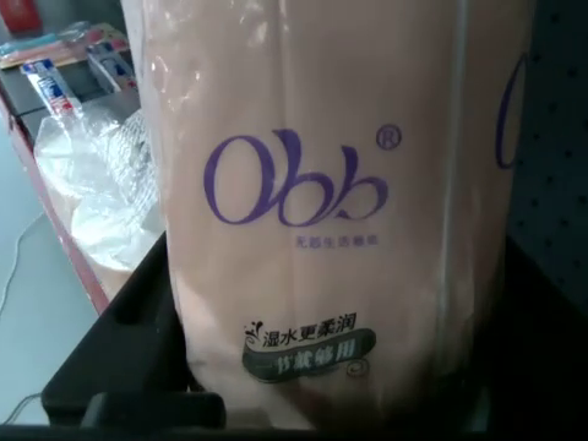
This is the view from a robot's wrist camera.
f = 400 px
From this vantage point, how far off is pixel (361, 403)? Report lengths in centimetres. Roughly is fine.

I'd estimate 8 cm.

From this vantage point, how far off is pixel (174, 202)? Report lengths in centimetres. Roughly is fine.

I'd estimate 7 cm.

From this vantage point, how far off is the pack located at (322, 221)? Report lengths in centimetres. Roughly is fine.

I'd estimate 7 cm.

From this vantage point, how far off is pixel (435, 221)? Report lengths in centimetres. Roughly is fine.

I'd estimate 7 cm.

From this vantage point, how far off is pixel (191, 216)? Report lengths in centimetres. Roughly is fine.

I'd estimate 7 cm.

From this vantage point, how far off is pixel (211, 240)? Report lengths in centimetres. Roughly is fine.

I'd estimate 7 cm.

